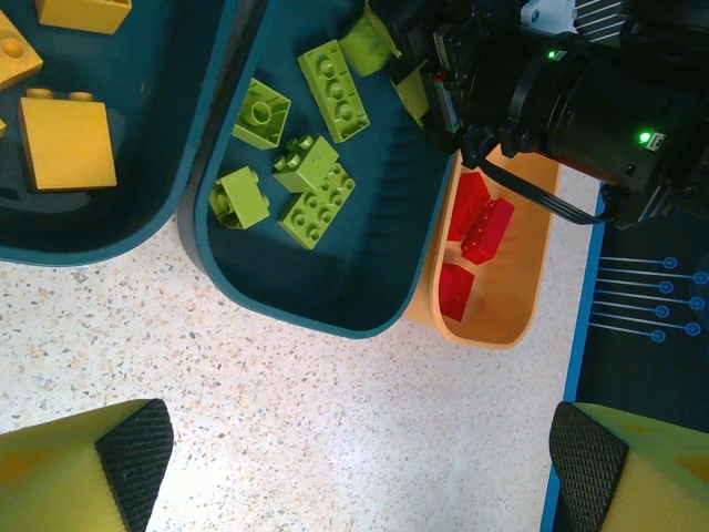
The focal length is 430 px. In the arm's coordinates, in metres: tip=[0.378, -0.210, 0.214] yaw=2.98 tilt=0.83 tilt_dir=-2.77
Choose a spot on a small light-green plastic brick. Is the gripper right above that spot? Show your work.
Small light-green plastic brick: pixel (304, 166)
Going straight down, the gripper lands at: (118, 302)
Offset right in the image ≈ 0.101 m
Offset up in the image ≈ 0.080 m
Image right, in the arm's axes = (cos(yaw), sin(yaw)) = (cos(2.98), sin(2.98)) = (-0.987, 0.161)
Image up, in the arm's axes = (-sin(yaw), cos(yaw)) = (-0.161, -0.987)
Move = offset right × image right + offset up × image up = 0.101 × (-0.987, 0.161) + 0.080 × (-0.161, -0.987) = (-0.113, -0.063) m
New position = tip + move = (0.378, -0.210) + (-0.113, -0.063) = (0.265, -0.273) m
Length of the move = √((-0.113)² + (-0.063)²) = 0.129 m
Lined up (within 0.02 m)? 0.129 ≥ 0.02, so no
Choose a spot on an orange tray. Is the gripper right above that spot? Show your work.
Orange tray: pixel (495, 321)
Going straight down, the gripper lands at: (118, 302)
Offset right in the image ≈ 0.328 m
Offset up in the image ≈ -0.053 m
Image right, in the arm's axes = (cos(yaw), sin(yaw)) = (cos(2.98), sin(2.98)) = (-0.987, 0.161)
Image up, in the arm's axes = (-sin(yaw), cos(yaw)) = (-0.161, -0.987)
Move = offset right × image right + offset up × image up = 0.328 × (-0.987, 0.161) + (-0.053) × (-0.161, -0.987) = (-0.315, 0.105) m
New position = tip + move = (0.378, -0.210) + (-0.315, 0.105) = (0.063, -0.105) m
Length of the move = √((-0.315)² + 0.105²) = 0.332 m
Lined up (within 0.02 m)? 0.332 ≥ 0.02, so no
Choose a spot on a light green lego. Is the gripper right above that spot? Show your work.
Light green lego: pixel (324, 65)
Going straight down, the gripper lands at: (118, 302)
Offset right in the image ≈ 0.132 m
Offset up in the image ≈ 0.154 m
Image right, in the arm's axes = (cos(yaw), sin(yaw)) = (cos(2.98), sin(2.98)) = (-0.987, 0.161)
Image up, in the arm's axes = (-sin(yaw), cos(yaw)) = (-0.161, -0.987)
Move = offset right × image right + offset up × image up = 0.132 × (-0.987, 0.161) + 0.154 × (-0.161, -0.987) = (-0.155, -0.131) m
New position = tip + move = (0.378, -0.210) + (-0.155, -0.131) = (0.223, -0.341) m
Length of the move = √((-0.155)² + (-0.131)²) = 0.203 m
Lined up (within 0.02 m)? 0.203 ≥ 0.02, so no
